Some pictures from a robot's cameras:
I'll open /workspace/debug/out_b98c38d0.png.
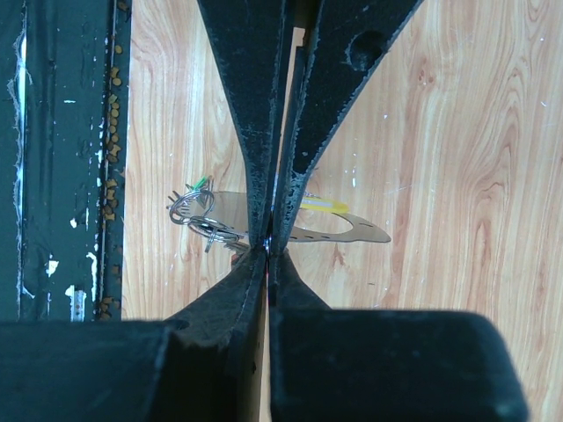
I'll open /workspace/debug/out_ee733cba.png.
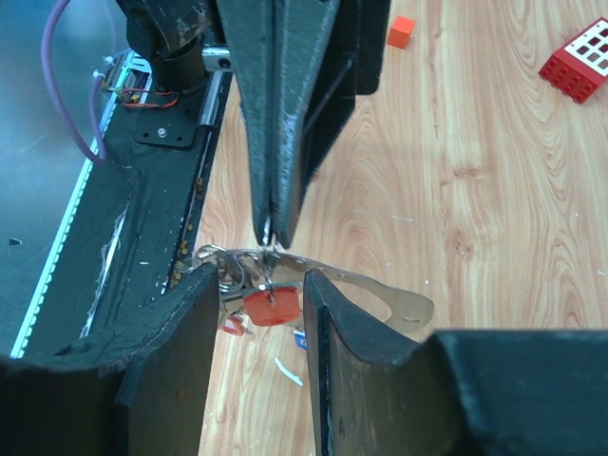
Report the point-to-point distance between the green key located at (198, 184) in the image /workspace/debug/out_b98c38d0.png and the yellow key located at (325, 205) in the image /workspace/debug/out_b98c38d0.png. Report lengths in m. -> about 0.121 m
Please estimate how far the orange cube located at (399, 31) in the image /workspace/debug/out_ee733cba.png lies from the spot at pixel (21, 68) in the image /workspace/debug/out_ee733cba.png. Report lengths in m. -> about 0.487 m
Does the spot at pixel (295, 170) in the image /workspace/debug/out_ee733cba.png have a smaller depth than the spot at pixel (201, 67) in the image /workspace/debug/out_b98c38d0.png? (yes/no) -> yes
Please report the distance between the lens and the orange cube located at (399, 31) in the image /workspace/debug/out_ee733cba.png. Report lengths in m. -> about 0.518 m
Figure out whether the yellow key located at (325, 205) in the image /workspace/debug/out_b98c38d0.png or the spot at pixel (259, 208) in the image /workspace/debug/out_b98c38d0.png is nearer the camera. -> the spot at pixel (259, 208) in the image /workspace/debug/out_b98c38d0.png
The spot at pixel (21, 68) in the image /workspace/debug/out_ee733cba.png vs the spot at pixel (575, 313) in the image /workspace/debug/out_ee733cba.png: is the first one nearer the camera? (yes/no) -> no
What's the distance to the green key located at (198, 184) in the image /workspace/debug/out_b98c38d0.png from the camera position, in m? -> about 0.345 m
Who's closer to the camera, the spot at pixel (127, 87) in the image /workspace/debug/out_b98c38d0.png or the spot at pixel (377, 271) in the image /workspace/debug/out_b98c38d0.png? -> the spot at pixel (127, 87) in the image /workspace/debug/out_b98c38d0.png
